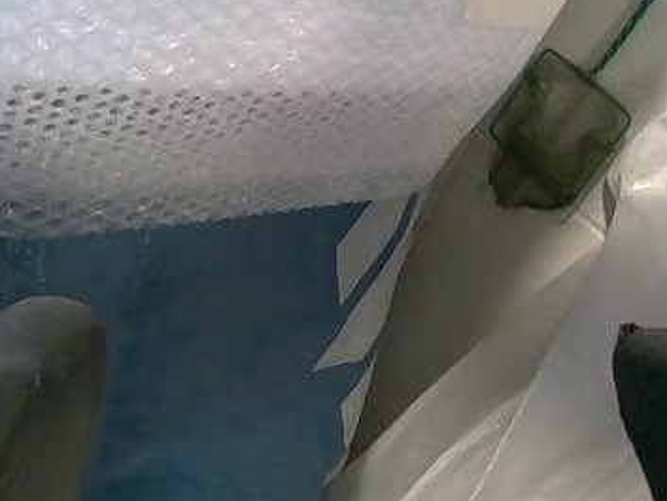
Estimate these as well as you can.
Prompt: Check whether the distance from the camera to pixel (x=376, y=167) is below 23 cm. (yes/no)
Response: No

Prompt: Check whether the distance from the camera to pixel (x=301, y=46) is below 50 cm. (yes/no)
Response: Yes

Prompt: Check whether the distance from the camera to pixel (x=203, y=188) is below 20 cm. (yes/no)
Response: No

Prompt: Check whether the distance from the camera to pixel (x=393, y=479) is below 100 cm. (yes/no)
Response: Yes

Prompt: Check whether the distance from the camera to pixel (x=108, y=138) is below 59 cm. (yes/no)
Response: Yes

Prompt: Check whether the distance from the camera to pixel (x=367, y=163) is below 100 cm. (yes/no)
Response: Yes

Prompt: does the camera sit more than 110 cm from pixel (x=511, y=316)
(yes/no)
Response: No

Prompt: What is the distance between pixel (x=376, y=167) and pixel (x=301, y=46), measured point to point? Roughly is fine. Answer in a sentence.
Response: The segment joining pixel (x=376, y=167) and pixel (x=301, y=46) has a length of 11 cm.

